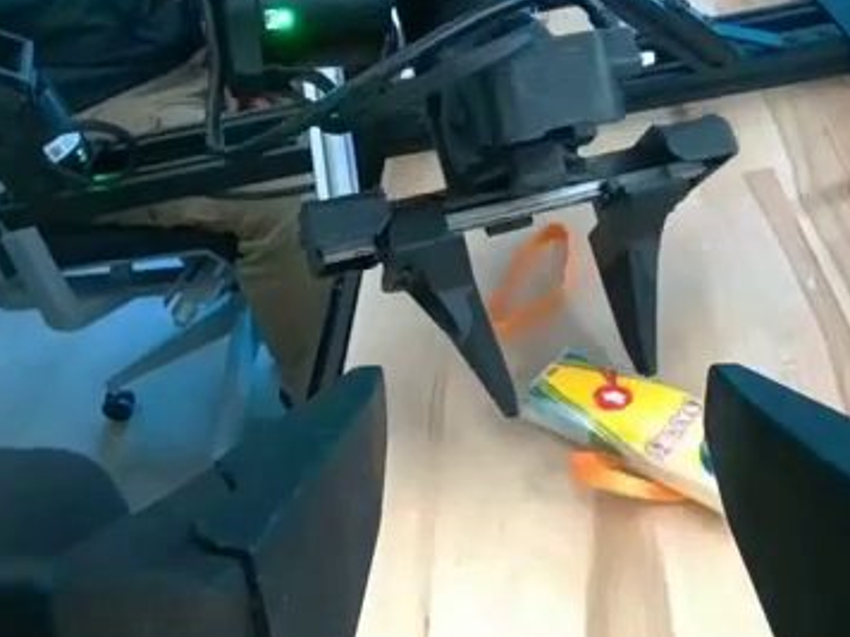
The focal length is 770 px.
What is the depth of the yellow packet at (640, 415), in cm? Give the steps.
Physical size ≈ 3.2 cm
Edges: (621, 458), (655, 385)
Size in the image = √((655 - 621)² + (458 - 385)²) = 81 px
Distance = focal length × physical size / size in the image = 770 × 3.2 / 81 = 30.4 cm
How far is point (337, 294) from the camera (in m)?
0.416
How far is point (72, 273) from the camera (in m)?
1.246
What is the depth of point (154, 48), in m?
1.171
